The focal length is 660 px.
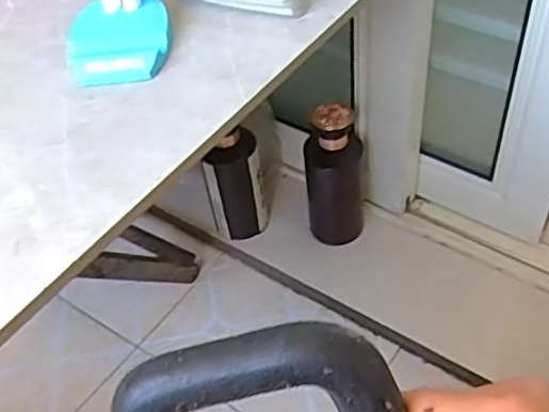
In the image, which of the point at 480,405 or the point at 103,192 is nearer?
the point at 480,405

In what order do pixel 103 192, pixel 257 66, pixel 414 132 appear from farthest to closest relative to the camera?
pixel 414 132, pixel 257 66, pixel 103 192

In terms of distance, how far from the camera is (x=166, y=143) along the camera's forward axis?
37.6 cm

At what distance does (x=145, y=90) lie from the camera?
0.411m

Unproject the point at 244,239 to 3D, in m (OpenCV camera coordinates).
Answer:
(-0.044, 0.050, 0.986)

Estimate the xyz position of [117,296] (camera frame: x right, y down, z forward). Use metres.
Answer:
(-0.225, 0.130, 0.963)

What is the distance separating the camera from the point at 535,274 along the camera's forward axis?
0.894 metres

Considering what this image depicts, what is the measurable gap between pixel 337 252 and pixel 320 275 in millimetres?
43

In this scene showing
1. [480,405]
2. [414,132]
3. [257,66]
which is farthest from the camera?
[414,132]

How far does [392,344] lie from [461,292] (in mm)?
134

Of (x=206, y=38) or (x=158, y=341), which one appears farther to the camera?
(x=158, y=341)

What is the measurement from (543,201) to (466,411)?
719mm

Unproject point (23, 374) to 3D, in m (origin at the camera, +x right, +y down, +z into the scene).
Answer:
(-0.331, 0.223, 0.889)

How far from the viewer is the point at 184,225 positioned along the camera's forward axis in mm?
1016

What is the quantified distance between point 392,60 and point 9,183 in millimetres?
541

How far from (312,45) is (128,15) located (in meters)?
0.125

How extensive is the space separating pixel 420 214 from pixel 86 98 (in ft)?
2.158

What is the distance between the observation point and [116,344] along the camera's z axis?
0.913 m

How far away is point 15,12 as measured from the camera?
19.16 inches

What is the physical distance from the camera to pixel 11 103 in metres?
0.416

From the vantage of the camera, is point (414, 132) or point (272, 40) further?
point (414, 132)

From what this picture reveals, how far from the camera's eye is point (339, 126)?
2.697 feet

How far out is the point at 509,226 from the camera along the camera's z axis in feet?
3.017
